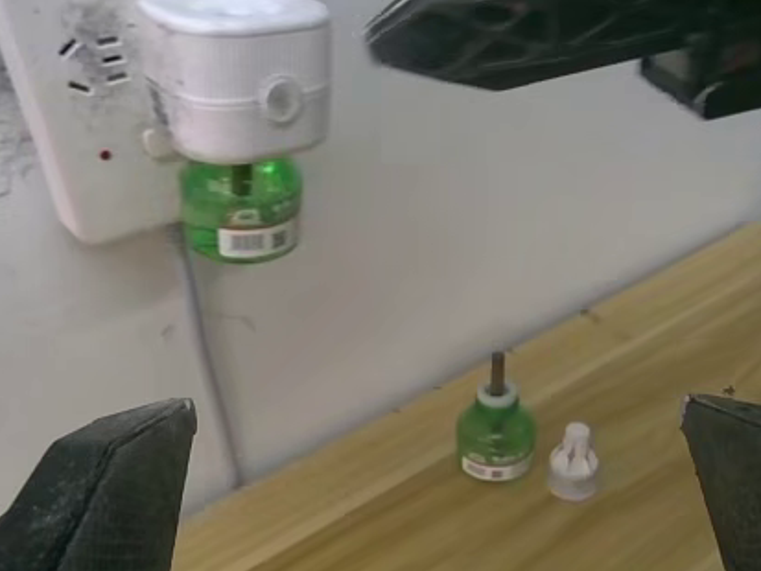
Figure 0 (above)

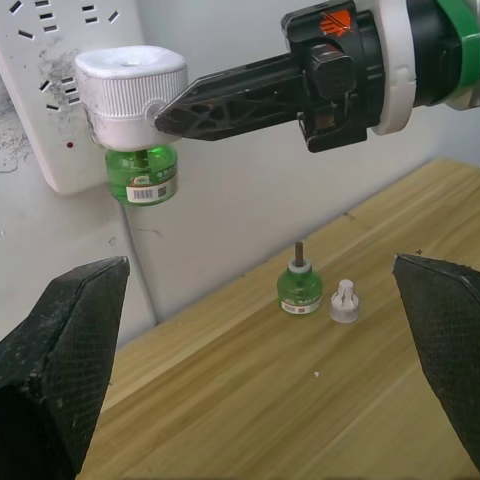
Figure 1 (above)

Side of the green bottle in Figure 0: right.
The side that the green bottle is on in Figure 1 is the left.
